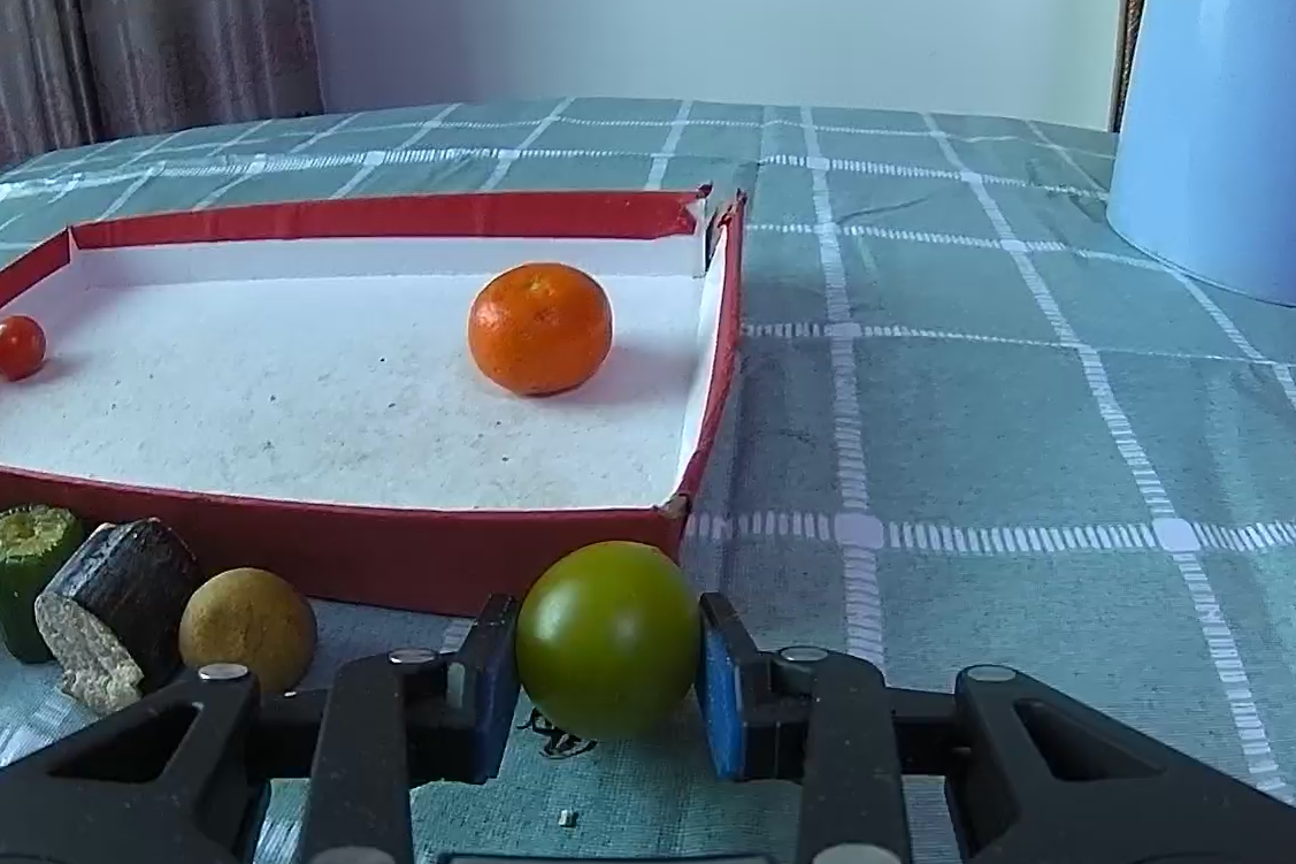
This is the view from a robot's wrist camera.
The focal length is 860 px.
> width check, the orange fruit at (542, 331) vs 0.02 m: is it wider
(yes/no)
yes
> depth of the orange fruit at (542, 331)
Reply in plain English.
0.254 m, roughly.
> Tell me how far it is between the tomato at (605, 642) and the blue kettle at (1244, 154). Reply in plain English.
Roughly 0.385 m in a straight line.
> What distance is the tomato at (605, 642) from the camera at? Reply in plain English.
Roughly 0.121 m.
